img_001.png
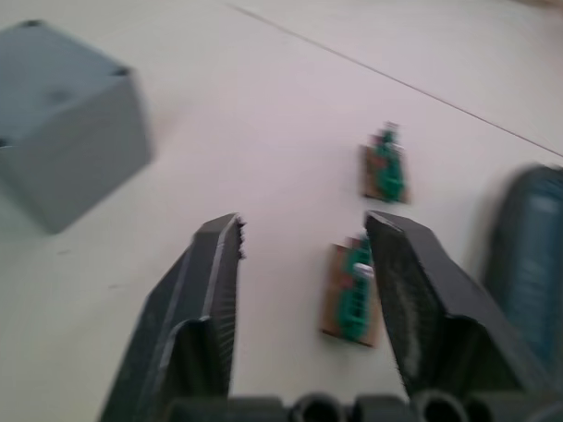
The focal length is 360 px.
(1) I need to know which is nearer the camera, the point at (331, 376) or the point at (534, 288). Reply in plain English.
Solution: Out of the point at (331, 376) and the point at (534, 288), closest to the camera is the point at (331, 376).
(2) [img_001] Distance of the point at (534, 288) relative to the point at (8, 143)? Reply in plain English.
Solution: The real-world distance between the point at (8, 143) and the point at (534, 288) is approximately 8.6in.
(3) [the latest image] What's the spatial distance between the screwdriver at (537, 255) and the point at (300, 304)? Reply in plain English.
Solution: As the crow flies, the screwdriver at (537, 255) to the point at (300, 304) is 4.5in.
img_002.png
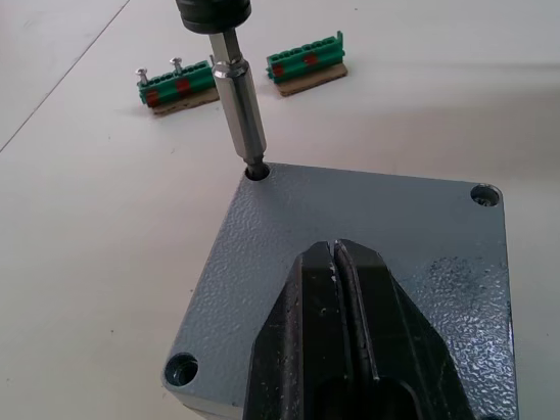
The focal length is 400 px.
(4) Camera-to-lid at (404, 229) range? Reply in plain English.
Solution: The lid at (404, 229) lies at roughly 4.4in from the camera.
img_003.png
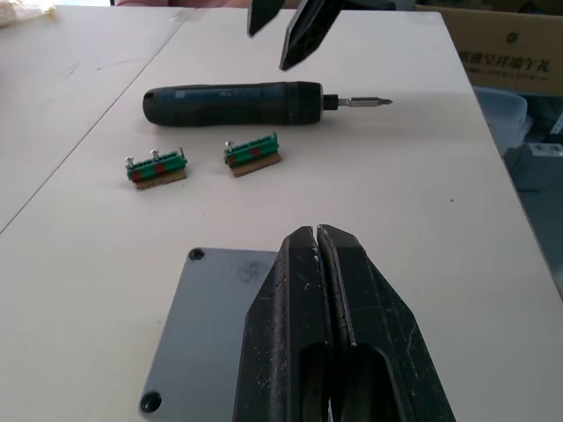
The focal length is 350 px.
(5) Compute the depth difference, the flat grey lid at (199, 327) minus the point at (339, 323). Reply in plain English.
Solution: The front-to-back separation from the point at (339, 323) back to the flat grey lid at (199, 327) is 3.3in.
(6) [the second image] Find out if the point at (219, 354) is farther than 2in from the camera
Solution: Yep.
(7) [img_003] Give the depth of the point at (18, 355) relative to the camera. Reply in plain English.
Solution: The point at (18, 355) appears at a camera distance of 7.8in.
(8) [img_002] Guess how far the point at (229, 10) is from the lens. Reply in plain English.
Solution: The point at (229, 10) appears at a camera distance of 3.5in.
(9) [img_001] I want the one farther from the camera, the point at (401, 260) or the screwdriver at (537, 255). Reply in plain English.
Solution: Out of the point at (401, 260) and the screwdriver at (537, 255), the one further from the camera is the screwdriver at (537, 255).
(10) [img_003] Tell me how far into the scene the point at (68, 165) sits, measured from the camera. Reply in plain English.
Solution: Relative to the camera, the point at (68, 165) sits at a depth of 12.4in.
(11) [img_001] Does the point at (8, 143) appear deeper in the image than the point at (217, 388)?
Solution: Yep.
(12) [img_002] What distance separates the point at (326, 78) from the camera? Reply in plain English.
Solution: The distance from the camera to the point at (326, 78) is 9.9in.
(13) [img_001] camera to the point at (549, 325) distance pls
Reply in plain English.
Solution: Looking through the camera, the point at (549, 325) is about 5.9in away.
